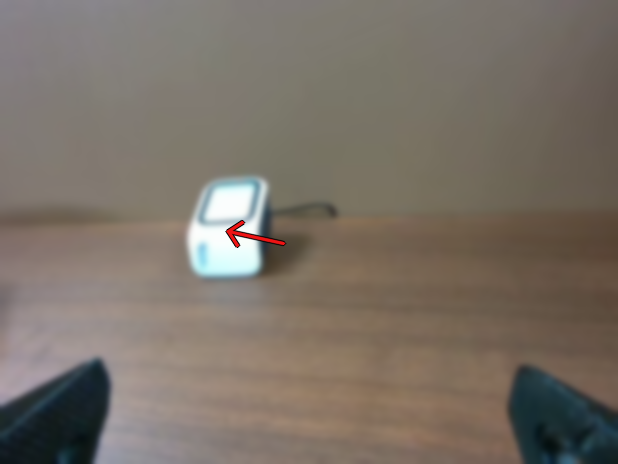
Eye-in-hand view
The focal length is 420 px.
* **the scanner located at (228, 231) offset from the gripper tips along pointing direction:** 38.1 cm
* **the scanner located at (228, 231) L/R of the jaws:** left
